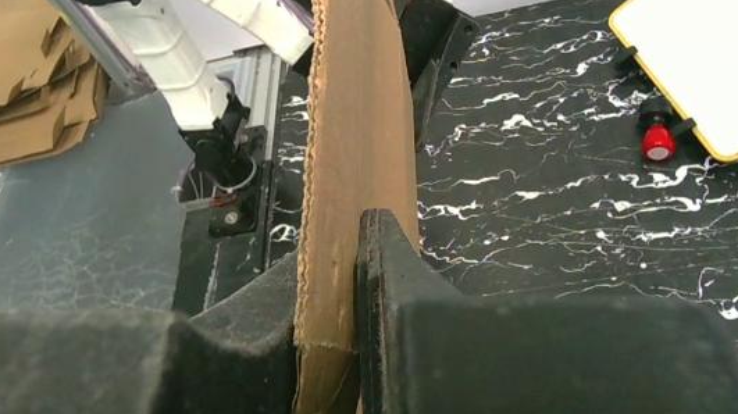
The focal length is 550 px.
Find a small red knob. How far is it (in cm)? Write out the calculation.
Location: (659, 145)
Opposite edges: (659, 124), (659, 160)
Apparent size = 160 − 124 = 36 px
Actual size ≈ 4.5 cm
Distance from the camera = focal length × actual size / apparent size = 550 × 4.5 / 36 = 68.8 cm
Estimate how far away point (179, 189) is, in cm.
83.3
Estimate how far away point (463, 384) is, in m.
0.033
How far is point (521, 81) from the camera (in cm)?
81.5
